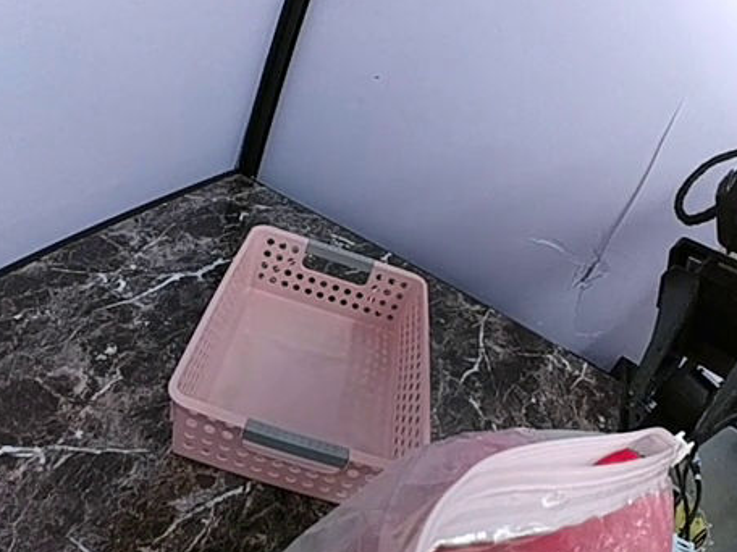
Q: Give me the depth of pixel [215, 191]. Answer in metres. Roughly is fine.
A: about 0.83 metres
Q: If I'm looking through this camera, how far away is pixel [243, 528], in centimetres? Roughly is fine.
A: about 40 centimetres
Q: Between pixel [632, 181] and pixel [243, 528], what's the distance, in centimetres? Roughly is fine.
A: about 67 centimetres
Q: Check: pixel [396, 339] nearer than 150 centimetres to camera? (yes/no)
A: yes
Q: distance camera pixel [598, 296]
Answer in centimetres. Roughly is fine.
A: about 81 centimetres
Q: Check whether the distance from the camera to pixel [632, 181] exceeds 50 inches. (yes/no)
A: no
